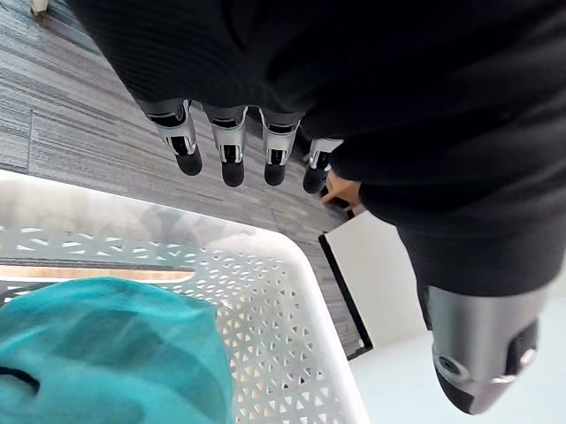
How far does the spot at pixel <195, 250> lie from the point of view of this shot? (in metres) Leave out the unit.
0.142
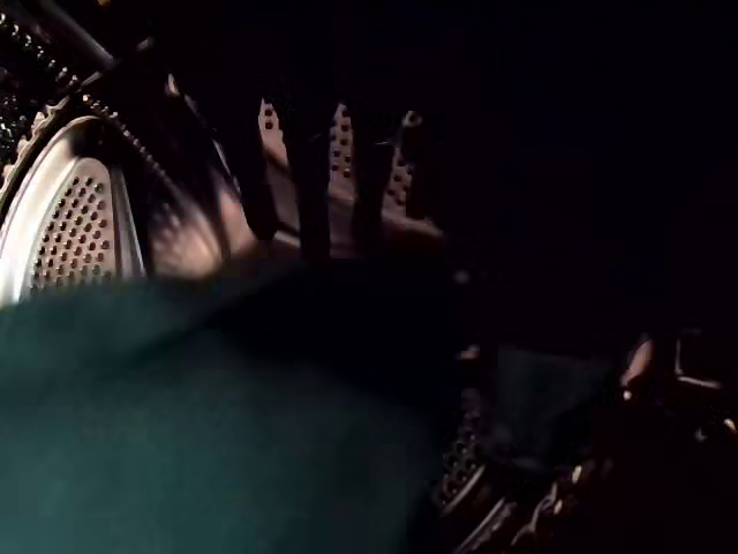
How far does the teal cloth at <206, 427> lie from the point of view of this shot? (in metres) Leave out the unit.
0.082
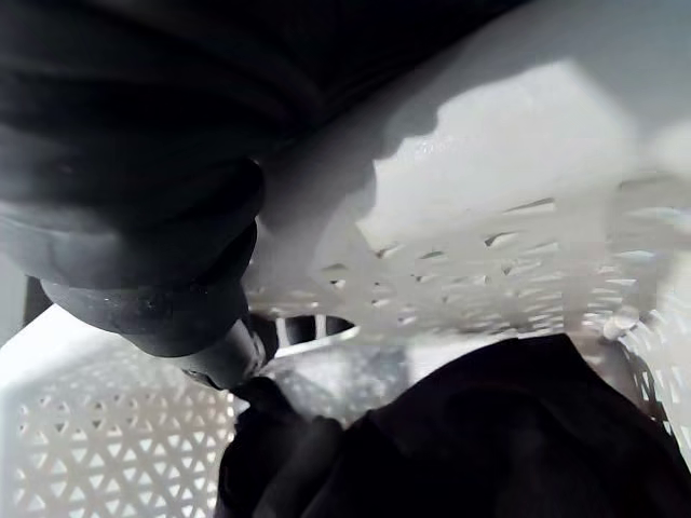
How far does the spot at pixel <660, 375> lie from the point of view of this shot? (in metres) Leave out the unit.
0.155
